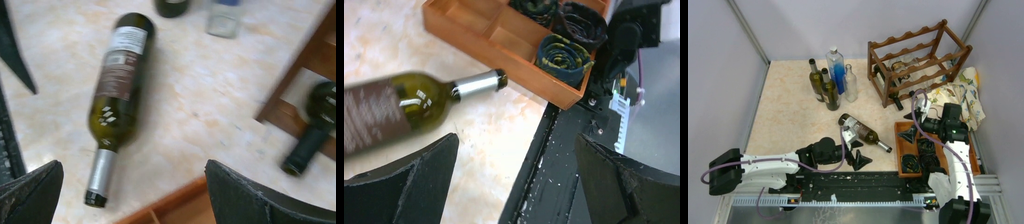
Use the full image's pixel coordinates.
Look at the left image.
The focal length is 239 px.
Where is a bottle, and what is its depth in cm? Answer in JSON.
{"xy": [119, 94], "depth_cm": 30.5}
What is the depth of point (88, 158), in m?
0.350
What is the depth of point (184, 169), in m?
0.328
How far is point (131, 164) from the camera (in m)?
0.339
